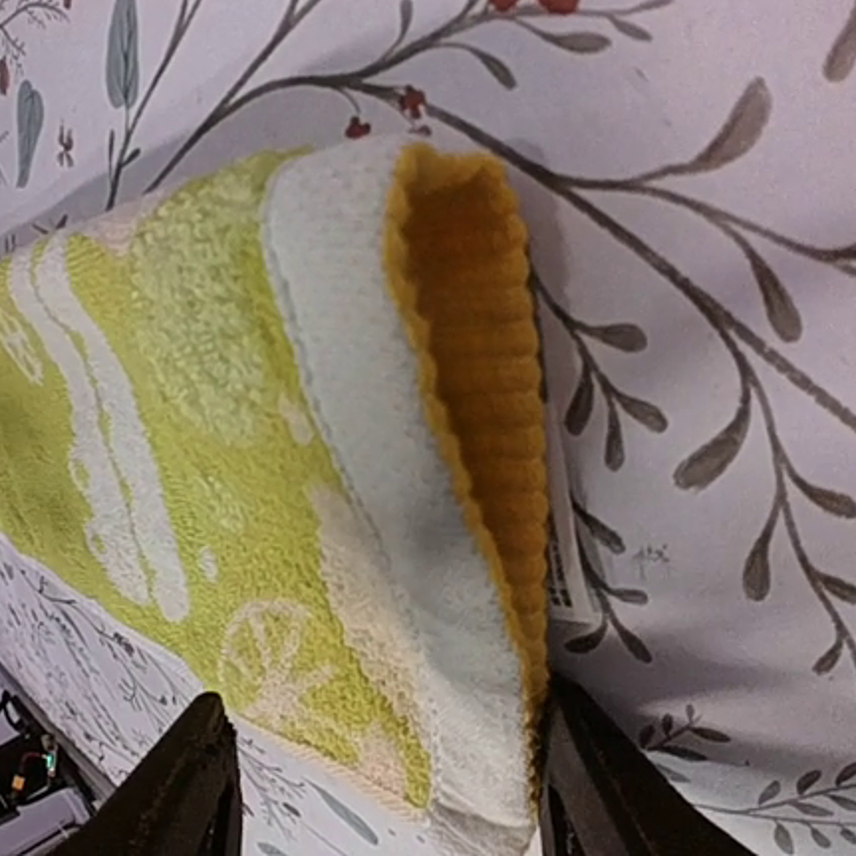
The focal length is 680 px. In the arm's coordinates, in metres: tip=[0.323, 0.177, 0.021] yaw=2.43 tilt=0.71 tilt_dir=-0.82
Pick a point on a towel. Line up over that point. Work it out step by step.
Towel: pixel (243, 400)
Going straight down, the gripper lands at: (415, 698)
Offset right in the picture ≈ -0.032 m
Offset up in the picture ≈ 0.042 m
Picture right, in the arm's axes = (cos(yaw), sin(yaw)) = (cos(2.43), sin(2.43)) = (-0.757, 0.653)
Picture up, in the arm's axes = (-sin(yaw), cos(yaw)) = (-0.653, -0.757)
Move = offset right × picture right + offset up × picture up = -0.032 × (-0.757, 0.653) + 0.042 × (-0.653, -0.757) = (-0.003, -0.053) m
New position = tip + move = (0.323, 0.177) + (-0.003, -0.053) = (0.320, 0.124) m
Distance to move = √((-0.003)² + (-0.053)²) = 0.053 m
Lined up before the move (within 0.02 m)? 0.053 ≥ 0.02, so no
